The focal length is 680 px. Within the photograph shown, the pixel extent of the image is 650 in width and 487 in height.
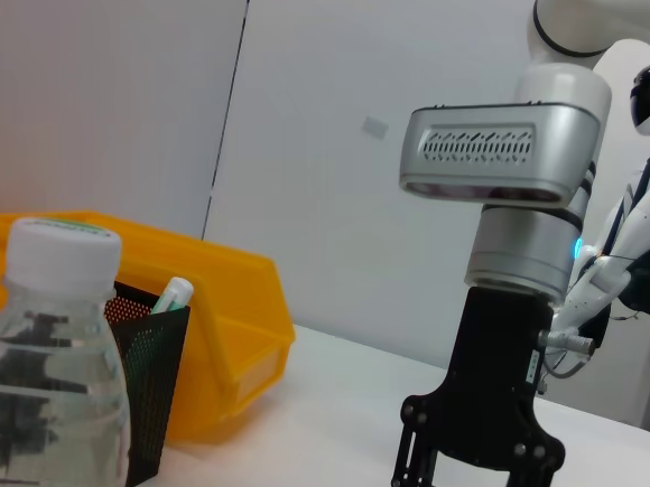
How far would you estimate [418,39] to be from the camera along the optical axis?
82.6 cm

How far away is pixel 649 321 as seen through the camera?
221.3 cm

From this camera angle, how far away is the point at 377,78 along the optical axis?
84.3 cm

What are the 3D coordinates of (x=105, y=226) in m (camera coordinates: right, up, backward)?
(-0.194, 0.015, -0.610)

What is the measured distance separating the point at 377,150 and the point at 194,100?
0.229 m

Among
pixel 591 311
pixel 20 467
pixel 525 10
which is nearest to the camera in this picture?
pixel 20 467

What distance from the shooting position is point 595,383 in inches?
89.77

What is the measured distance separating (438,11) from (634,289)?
4.637ft

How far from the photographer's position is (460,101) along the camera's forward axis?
2.689 ft

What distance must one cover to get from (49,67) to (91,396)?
1.466ft

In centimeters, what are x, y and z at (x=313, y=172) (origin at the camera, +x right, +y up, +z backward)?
(-1.5, 9.1, -87.5)

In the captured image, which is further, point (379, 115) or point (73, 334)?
point (379, 115)

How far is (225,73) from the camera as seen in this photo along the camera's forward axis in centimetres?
86.7

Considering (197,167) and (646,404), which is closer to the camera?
(197,167)

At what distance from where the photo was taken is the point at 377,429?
590 mm

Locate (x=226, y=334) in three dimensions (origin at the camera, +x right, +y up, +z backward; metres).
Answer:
(-0.083, -0.077, -0.578)

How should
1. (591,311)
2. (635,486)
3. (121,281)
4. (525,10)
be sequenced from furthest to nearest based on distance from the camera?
(591,311) → (525,10) → (635,486) → (121,281)

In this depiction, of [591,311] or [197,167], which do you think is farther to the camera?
[591,311]

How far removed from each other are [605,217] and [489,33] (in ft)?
5.711

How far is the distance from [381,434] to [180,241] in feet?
0.787

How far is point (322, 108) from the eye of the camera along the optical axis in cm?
86.4

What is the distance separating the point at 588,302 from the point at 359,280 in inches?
48.45

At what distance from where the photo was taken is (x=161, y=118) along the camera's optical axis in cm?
75.4
